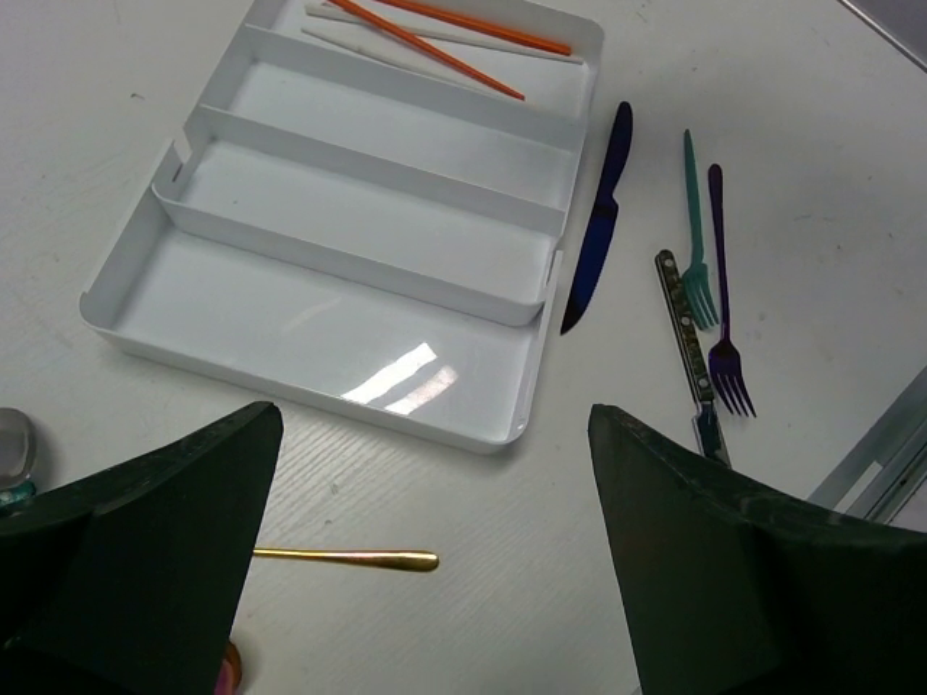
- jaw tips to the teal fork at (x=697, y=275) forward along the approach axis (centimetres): 23.0
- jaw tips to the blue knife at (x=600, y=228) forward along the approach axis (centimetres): 26.2
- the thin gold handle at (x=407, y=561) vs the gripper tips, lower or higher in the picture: lower
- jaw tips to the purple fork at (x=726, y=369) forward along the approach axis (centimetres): 16.4
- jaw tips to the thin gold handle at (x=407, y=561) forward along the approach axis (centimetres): 3.6
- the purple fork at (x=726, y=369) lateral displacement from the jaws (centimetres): right: 19.8
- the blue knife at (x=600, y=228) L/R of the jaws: right
